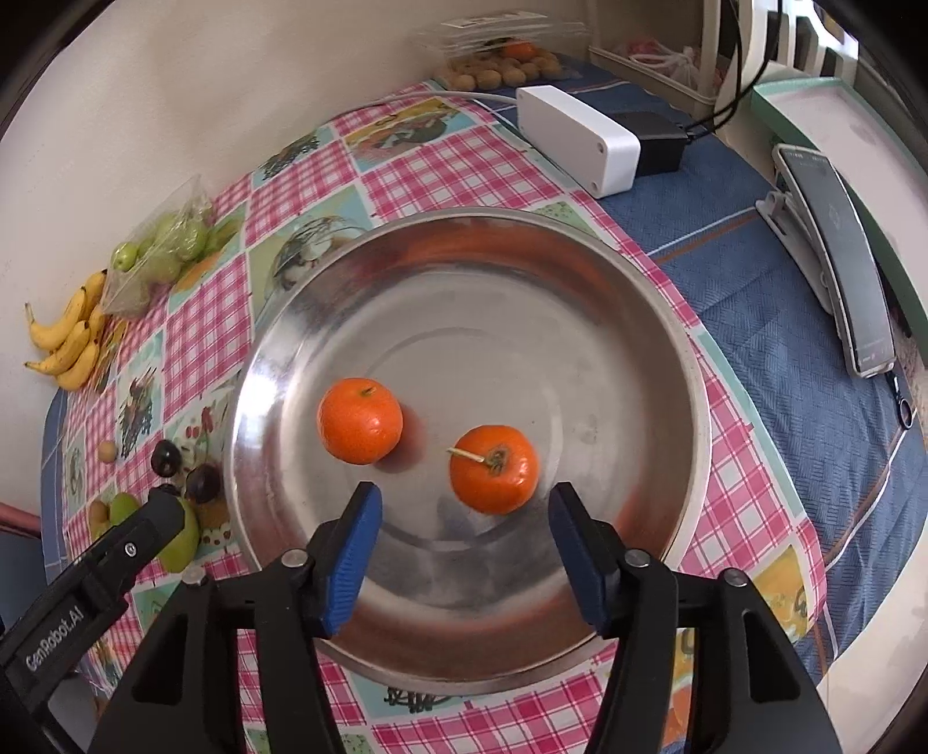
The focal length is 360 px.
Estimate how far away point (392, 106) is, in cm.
30.7
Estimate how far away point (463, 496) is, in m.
0.140
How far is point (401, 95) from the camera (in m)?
0.303
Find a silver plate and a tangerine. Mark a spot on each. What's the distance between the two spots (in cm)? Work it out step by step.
Silver plate: pixel (481, 315), depth ≈ 19.0 cm
Tangerine: pixel (359, 417), depth ≈ 15.3 cm
Offset across the image ≈ 7.8 cm
Depth offset = 19.0 − 15.3 = 3.7 cm
Straight-line distance = √(offset across the image² + depth offset²) = √(7.8² + 3.7²) = 8.6 cm
